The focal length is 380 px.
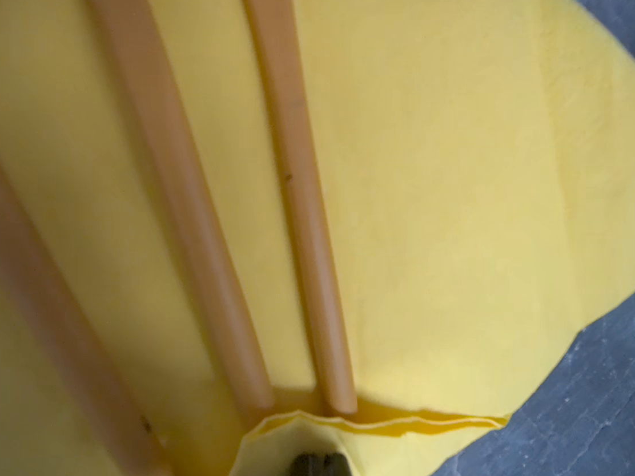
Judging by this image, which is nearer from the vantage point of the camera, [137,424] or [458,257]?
[137,424]

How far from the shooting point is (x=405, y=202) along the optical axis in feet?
0.299

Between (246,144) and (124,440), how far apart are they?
2.35 inches

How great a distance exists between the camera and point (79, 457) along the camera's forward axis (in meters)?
0.073

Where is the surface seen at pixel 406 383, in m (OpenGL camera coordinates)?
(0.025, -0.038, -0.105)

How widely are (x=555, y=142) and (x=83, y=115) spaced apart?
0.369 ft

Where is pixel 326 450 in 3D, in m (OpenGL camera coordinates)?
(0.002, -0.049, -0.091)

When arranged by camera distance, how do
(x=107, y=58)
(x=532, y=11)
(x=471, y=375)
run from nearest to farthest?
(x=107, y=58) < (x=532, y=11) < (x=471, y=375)

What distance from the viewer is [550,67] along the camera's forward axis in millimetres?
100

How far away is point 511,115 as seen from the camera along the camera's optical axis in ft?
0.319

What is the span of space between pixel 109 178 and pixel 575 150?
119 mm

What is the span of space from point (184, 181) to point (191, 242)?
0.011 metres

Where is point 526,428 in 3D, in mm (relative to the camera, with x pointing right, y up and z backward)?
(82, -70, -146)

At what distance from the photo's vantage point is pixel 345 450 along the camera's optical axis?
3.68 inches

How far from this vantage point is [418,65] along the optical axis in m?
0.084

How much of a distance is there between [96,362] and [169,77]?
5.0cm

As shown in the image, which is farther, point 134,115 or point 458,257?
point 458,257

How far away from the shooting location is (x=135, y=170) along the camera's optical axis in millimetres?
67

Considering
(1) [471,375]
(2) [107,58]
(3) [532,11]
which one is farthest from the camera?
(1) [471,375]

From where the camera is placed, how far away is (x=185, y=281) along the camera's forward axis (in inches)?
2.93

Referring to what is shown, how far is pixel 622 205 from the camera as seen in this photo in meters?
0.128

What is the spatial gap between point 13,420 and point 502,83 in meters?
0.122
